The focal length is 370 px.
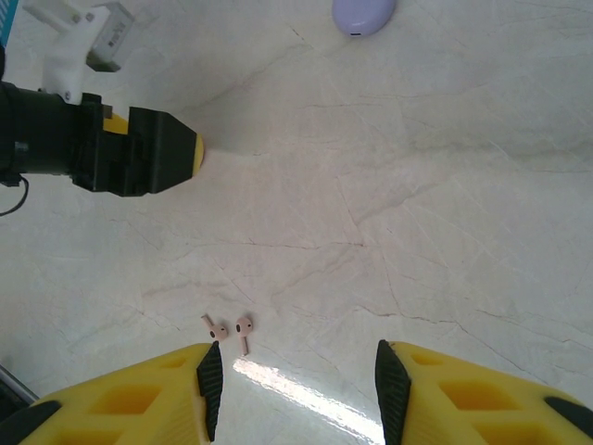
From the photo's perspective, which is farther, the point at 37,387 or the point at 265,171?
the point at 37,387

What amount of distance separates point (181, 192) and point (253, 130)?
0.322 feet

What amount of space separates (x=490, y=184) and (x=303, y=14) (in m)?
0.220

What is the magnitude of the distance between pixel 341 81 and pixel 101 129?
187 millimetres

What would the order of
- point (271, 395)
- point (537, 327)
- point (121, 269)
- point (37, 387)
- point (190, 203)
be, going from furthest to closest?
point (37, 387) → point (121, 269) → point (190, 203) → point (271, 395) → point (537, 327)

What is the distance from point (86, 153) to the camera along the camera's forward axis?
25.1 cm

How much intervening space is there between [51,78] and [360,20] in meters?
0.233

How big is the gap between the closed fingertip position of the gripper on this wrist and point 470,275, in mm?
190

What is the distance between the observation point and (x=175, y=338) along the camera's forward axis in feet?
1.135

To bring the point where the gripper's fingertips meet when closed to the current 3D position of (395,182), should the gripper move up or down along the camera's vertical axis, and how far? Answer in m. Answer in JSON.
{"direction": "up", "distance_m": 0.066}

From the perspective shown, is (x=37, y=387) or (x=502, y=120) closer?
(x=502, y=120)

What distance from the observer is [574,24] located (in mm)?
233

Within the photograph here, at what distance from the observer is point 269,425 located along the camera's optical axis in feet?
0.962

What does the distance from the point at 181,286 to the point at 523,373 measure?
0.926 ft

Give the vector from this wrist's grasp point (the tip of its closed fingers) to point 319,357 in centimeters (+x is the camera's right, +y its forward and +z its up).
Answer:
(2.0, 18.9, -6.8)

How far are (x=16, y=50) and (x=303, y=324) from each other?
0.602 meters

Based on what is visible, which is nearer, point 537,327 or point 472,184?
point 537,327

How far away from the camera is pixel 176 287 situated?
1.158 feet

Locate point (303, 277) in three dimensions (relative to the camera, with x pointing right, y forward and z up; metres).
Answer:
(0.009, 0.296, -0.044)

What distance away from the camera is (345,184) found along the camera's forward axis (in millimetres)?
289

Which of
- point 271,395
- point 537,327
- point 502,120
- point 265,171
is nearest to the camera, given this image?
point 537,327

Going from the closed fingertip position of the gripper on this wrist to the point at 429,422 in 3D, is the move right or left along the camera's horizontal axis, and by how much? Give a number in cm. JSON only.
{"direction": "right", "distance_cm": 2.1}

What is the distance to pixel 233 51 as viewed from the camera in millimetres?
357

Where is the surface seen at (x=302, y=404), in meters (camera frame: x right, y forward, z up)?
(0.008, 0.283, -0.141)

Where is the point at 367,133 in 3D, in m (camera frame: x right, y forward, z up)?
(0.059, 0.286, 0.071)

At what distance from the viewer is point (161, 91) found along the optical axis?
395mm

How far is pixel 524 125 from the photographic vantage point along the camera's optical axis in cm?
23.8
